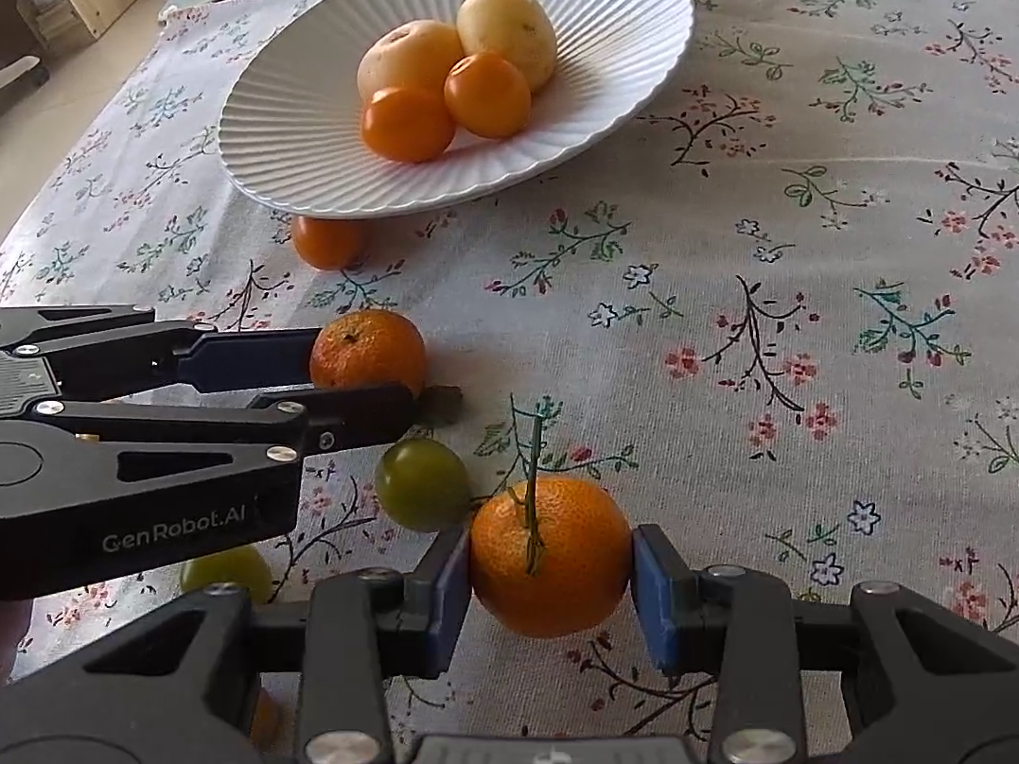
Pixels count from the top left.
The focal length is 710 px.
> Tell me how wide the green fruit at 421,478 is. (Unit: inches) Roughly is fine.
1
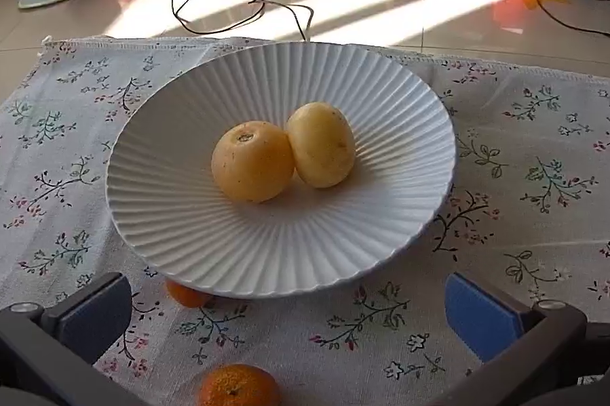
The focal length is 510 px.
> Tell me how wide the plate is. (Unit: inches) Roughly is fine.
8
